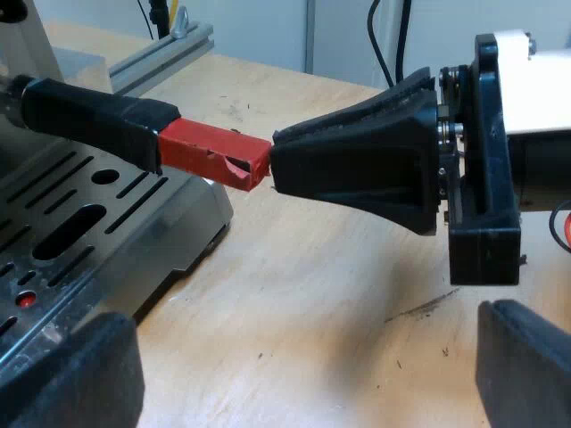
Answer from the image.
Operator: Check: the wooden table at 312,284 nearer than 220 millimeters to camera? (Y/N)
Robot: N
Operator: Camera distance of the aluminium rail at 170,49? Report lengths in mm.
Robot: 636
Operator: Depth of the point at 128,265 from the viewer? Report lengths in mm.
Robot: 322
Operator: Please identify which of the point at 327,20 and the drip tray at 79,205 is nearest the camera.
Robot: drip tray at 79,205
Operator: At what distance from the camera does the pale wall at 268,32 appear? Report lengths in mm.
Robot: 1299
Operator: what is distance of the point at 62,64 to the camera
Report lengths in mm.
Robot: 465
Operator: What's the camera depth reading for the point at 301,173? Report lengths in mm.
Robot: 220
